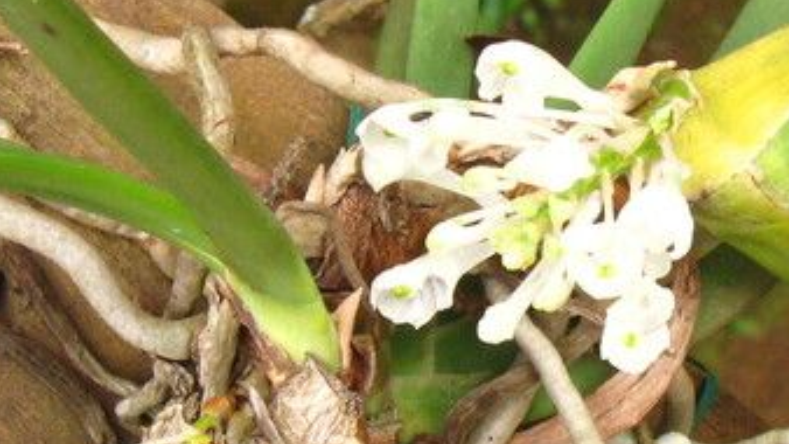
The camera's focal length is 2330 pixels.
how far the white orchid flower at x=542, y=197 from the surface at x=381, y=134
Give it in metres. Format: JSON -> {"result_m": 0.030}
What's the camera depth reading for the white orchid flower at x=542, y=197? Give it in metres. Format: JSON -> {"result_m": 0.395}
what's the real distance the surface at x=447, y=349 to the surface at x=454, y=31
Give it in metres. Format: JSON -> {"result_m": 0.061}
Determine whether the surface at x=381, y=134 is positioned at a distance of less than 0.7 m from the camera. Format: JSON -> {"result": true}
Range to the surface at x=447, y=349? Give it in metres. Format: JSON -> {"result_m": 0.421}
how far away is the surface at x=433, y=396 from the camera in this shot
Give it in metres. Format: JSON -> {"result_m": 0.419}
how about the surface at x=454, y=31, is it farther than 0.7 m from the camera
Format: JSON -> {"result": false}
